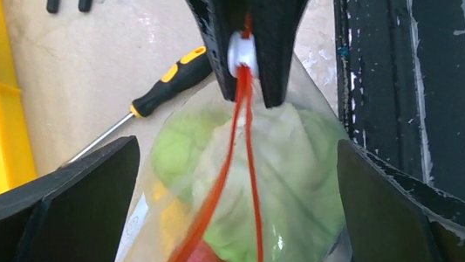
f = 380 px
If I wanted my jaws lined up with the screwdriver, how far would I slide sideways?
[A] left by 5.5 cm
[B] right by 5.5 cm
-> A
